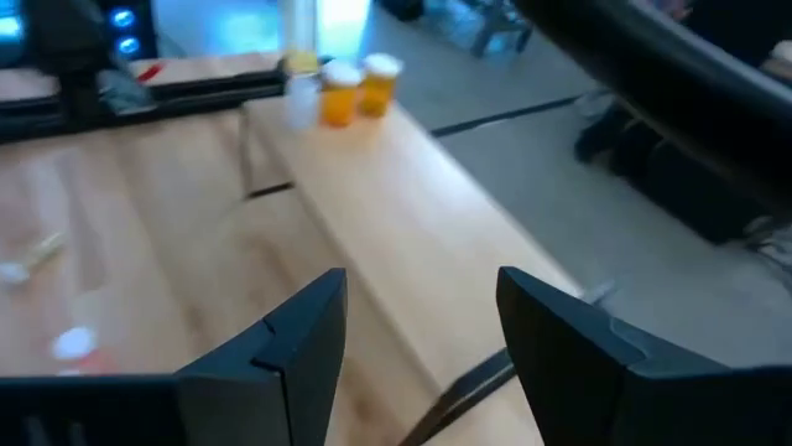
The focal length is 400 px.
1. Tool tip moves 20 cm along its heading. Still short of the white cap at pixel x=342, y=74 afterwards?
yes
2. Before grasping, in my camera's picture, do I need to go up or down to point straight at the white cap at pixel x=342, y=74?
It's up.
3. For the next grasp on the white cap at pixel x=342, y=74, shift left or shift right?
For the white cap at pixel x=342, y=74, it's left.
